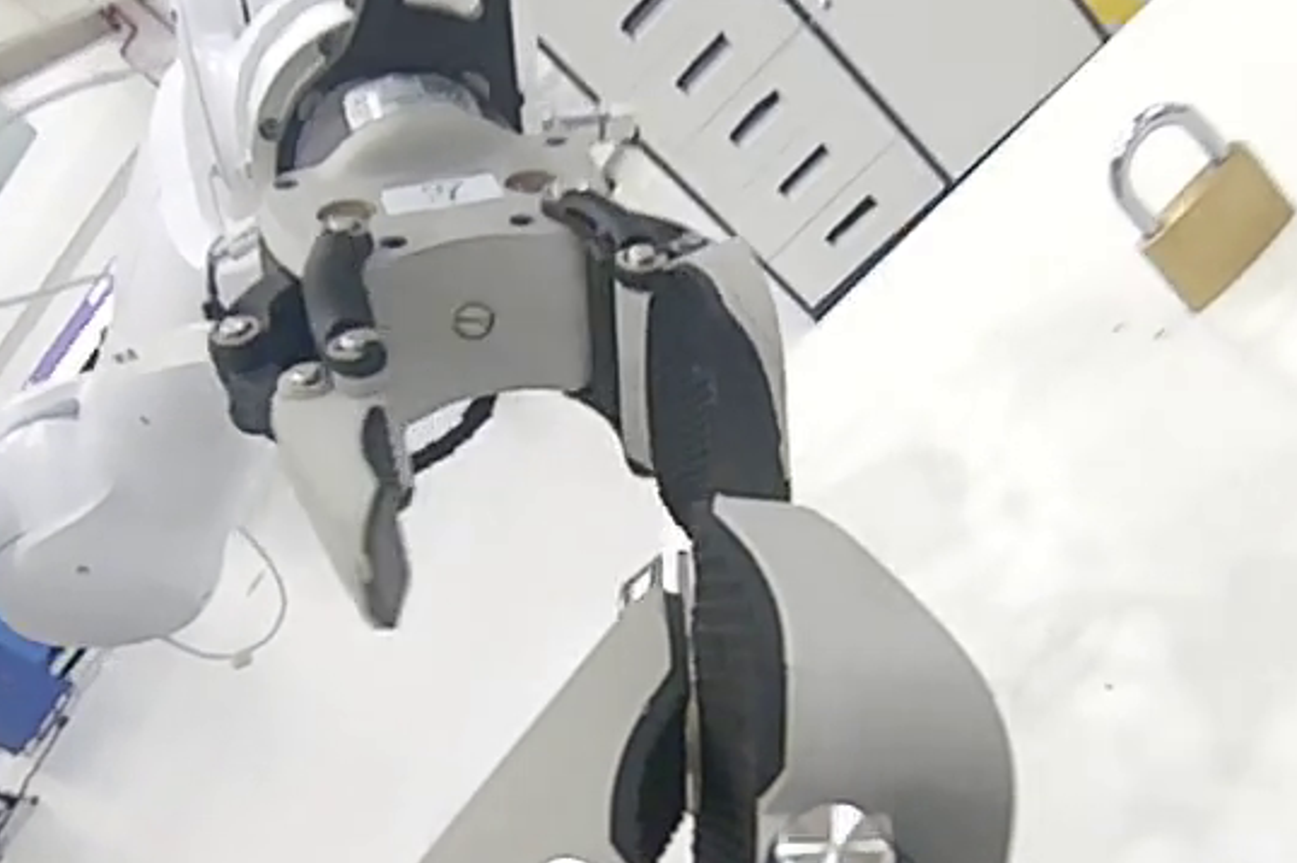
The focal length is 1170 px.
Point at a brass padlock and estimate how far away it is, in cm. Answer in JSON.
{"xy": [1230, 213], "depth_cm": 36.9}
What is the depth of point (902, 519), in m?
0.452
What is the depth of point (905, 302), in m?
0.556
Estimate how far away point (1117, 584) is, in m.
0.342
